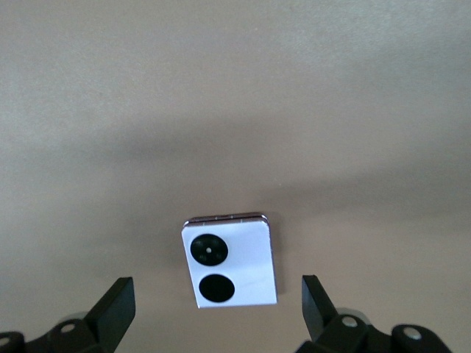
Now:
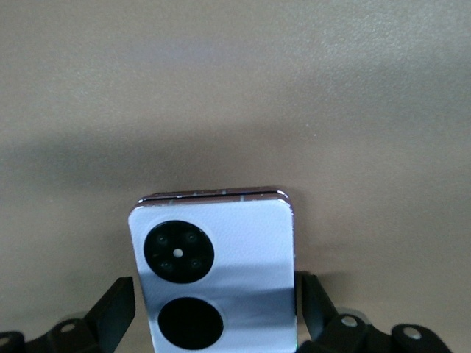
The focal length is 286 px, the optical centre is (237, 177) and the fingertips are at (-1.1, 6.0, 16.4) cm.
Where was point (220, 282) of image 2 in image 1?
[231, 265]
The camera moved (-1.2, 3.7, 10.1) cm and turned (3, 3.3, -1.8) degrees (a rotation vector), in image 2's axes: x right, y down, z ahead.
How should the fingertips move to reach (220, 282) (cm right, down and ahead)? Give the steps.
In image 1: (231, 265)
Lens distortion: small
With the camera's turn undone = (231, 265) rotated by (-3, -3.3, 1.8) degrees = (211, 281)
Disparity in x = 211 - 220 = -9 px, too small to triangulate
Depth by eye ≈ 12.6 cm
Right of the camera = (x - centre x) × depth / focal length = (220 - 237) × 12.6 / 286 = -0.7 cm
Down from the camera = (y - centre y) × depth / focal length = (282 - 177) × 12.6 / 286 = 4.6 cm
Offset = (right, down, depth) - fingertips = (-0.7, 4.6, 12.6) - (-1.1, 6.0, 16.4) = (0.4, -1.4, -3.8) cm
Between the fingers? maybe
